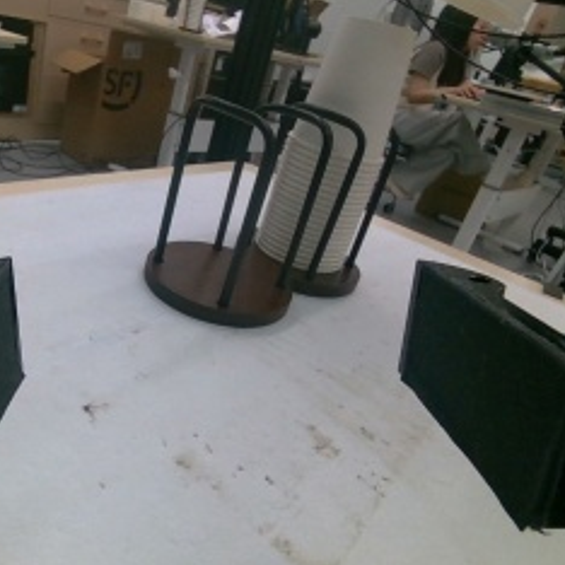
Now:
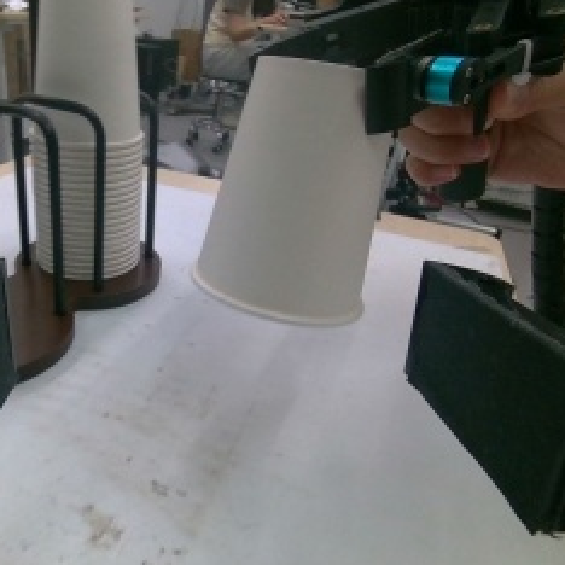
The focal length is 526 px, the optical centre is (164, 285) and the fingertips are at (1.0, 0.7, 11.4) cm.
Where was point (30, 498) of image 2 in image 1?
[265, 406]
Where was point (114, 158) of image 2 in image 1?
[364, 172]
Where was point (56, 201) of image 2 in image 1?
[313, 194]
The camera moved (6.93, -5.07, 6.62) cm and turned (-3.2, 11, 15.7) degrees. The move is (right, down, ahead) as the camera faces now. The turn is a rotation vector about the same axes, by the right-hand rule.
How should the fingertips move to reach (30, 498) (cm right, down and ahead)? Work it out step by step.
In image 1: (265, 406)
Lens distortion: small
Without the rotation = (265, 406) rotated by (3.2, -11, -15.7) degrees = (187, 356)
Disparity in x = 187 - 30 = 157 px
Pixels from centre = 187 - 164 = 23 px
Depth = (focal length * move right - pixels from centre * move ahead) / disparity = (526 * 6.93 - 23 * 6.62) / 157 = (3645.18 - 152.26) / 157 = 3492.92 / 157 = 22.2 cm
Right of the camera = (x - centre x) * depth / focal length = (30 - 164) * 22.2 / 526 = -5.7 cm
Down from the camera = (y - centre y) * depth / focal length = (498 - 285) * 22.2 / 526 = 9.0 cm
Offset = (right, down, depth) - fingertips = (-5.7, 9.0, 22.2) - (1.0, 0.7, 11.4) = (-6.7, 8.3, 10.8) cm
If I closed now, would that point be between the fingertips? no
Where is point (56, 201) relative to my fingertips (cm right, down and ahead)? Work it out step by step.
In image 1: (313, 194)
Lens distortion: small
Without the rotation = (313, 194) rotated by (3.2, -11, -15.7) degrees = (177, 144)
Disparity in x = 177 - 56 = 121 px
Pixels from centre = 177 - 164 = 13 px
Depth = (focal length * move right - pixels from centre * move ahead) / disparity = (526 * 6.93 - 13 * 6.62) / 121 = (3645.18 - 86.06) / 121 = 3559.12 / 121 = 29.4 cm
Right of the camera = (x - centre x) * depth / focal length = (56 - 164) * 29.4 / 526 = -6.0 cm
Down from the camera = (y - centre y) * depth / focal length = (201 - 285) * 29.4 / 526 = -4.7 cm
Offset = (right, down, depth) - fingertips = (-6.0, -4.7, 29.4) - (1.0, 0.7, 11.4) = (-7.0, -5.4, 18.0) cm
If I closed now, would that point be between the fingertips? no
